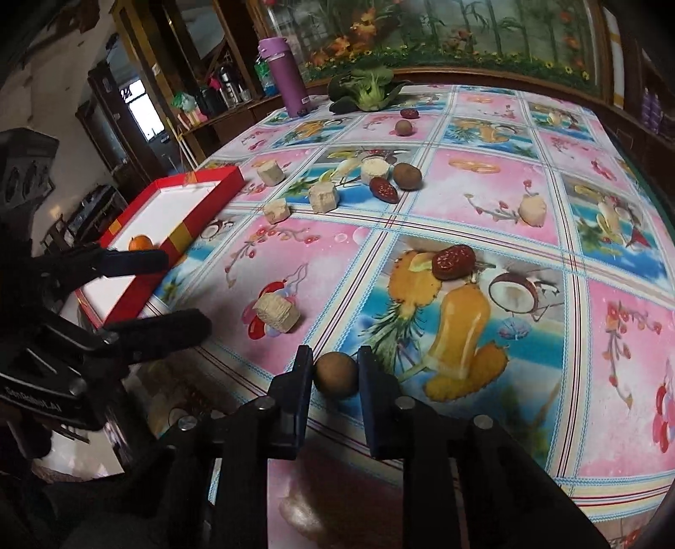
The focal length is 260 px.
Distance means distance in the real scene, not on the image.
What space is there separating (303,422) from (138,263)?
175mm

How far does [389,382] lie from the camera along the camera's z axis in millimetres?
93

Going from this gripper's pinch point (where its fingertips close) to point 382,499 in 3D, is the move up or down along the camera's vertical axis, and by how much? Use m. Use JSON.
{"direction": "down", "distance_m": 0.053}

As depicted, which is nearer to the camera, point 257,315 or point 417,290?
point 417,290

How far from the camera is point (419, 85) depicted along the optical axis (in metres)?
0.430

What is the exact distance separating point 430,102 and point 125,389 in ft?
1.960

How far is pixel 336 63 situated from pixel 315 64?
13.7 centimetres

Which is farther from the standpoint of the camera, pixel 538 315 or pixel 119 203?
pixel 119 203

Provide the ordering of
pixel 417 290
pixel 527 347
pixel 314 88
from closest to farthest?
pixel 527 347 < pixel 417 290 < pixel 314 88

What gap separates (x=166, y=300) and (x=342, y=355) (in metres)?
0.186

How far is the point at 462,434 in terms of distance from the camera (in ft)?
0.208

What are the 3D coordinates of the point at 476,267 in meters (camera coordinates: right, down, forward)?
(0.088, -0.011, 0.143)

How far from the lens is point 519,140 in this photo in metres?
0.230

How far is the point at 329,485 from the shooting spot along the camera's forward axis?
0.292 feet

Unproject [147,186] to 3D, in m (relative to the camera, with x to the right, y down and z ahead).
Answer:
(-2.667, -1.419, 2.799)

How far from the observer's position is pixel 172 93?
4.280ft

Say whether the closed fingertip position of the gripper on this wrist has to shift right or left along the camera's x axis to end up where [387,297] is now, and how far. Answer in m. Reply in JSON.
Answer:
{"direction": "right", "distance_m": 0.029}

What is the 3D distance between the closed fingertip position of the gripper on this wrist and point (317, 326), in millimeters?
25

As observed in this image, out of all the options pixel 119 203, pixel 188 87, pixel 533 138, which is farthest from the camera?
pixel 119 203

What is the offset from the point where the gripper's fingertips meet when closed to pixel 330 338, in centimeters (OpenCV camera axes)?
(-0.3, -0.7, 1.2)

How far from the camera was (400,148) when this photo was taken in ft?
0.866

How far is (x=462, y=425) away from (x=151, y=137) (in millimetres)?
5408

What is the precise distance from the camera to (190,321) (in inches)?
4.52

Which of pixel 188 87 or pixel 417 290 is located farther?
pixel 188 87

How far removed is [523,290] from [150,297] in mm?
316

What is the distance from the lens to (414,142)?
265 millimetres

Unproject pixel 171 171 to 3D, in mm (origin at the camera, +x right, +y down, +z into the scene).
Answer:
(-2529, -1761, 3161)
